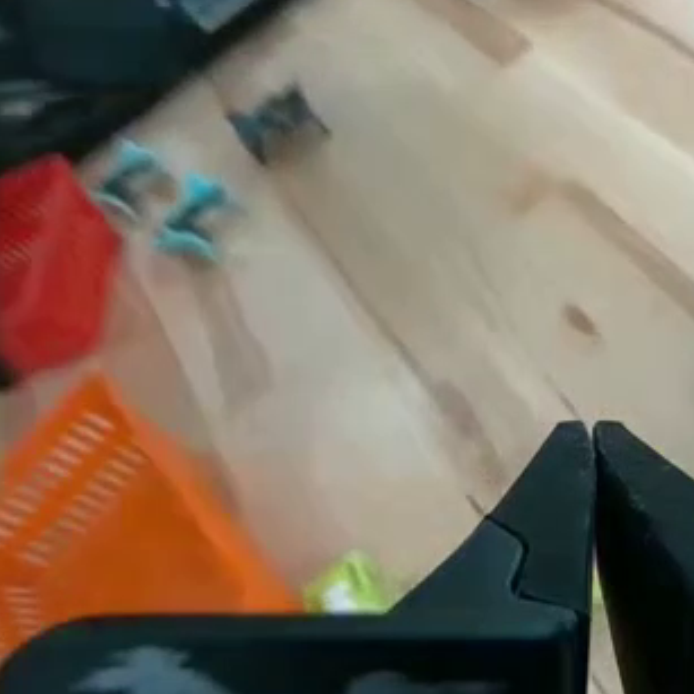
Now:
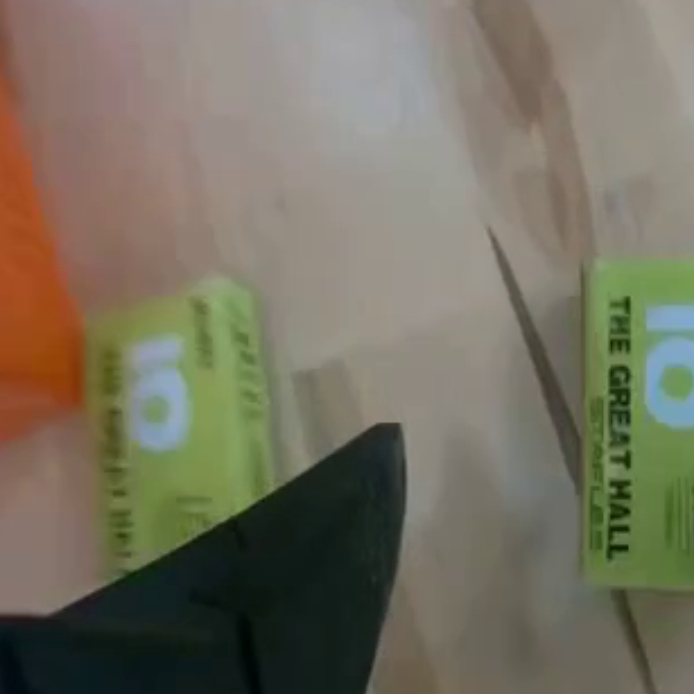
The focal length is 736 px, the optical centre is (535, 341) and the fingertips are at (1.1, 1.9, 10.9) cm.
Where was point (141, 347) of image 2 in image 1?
[330, 592]
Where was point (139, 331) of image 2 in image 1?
[327, 585]
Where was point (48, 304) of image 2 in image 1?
[274, 584]
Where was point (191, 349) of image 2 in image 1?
[351, 585]
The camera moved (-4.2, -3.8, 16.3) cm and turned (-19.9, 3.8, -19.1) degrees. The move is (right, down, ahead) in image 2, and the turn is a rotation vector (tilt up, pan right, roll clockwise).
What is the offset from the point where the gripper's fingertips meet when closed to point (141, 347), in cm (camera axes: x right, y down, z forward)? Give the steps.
Same point in image 1: (330, 592)
Lens distortion: small
Without the rotation = (330, 592) rotated by (19.9, -3.8, 19.1) degrees = (257, 248)
Disparity in x = 257 - 141 = 116 px
Pixels from centre = 257 - 535 = -278 px
Depth = (focal length * move right - pixels from centre * move ahead) / disparity = (736 * (-4.2) - (-278) * 16.3) / 116 = (-3091.2 - (-4531.4)) / 116 = 1440.2 / 116 = 12.4 cm
Right of the camera = (x - centre x) * depth / focal length = (141 - 535) * 12.4 / 736 = -6.6 cm
Down from the camera = (y - centre y) * depth / focal length = (347 - 341) * 12.4 / 736 = 0.1 cm
Offset = (right, down, depth) - fingertips = (-6.6, 0.1, 12.4) - (1.1, 1.9, 10.9) = (-7.7, -1.8, 1.5) cm
Between the fingers? no
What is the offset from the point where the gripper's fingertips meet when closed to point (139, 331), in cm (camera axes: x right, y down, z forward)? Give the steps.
Same point in image 1: (327, 585)
Lens distortion: small
Without the rotation = (327, 585) rotated by (19.9, -3.8, 19.1) degrees = (256, 241)
Disparity in x = 256 - 139 = 117 px
Pixels from centre = 256 - 535 = -279 px
Depth = (focal length * move right - pixels from centre * move ahead) / disparity = (736 * (-4.2) - (-279) * 16.3) / 117 = (-3091.2 - (-4547.7)) / 117 = 1456.5 / 117 = 12.4 cm
Right of the camera = (x - centre x) * depth / focal length = (139 - 535) * 12.4 / 736 = -6.7 cm
Down from the camera = (y - centre y) * depth / focal length = (331 - 341) * 12.4 / 736 = -0.2 cm
Offset = (right, down, depth) - fingertips = (-6.7, -0.2, 12.4) - (1.1, 1.9, 10.9) = (-7.8, -2.1, 1.5) cm
Between the fingers? no
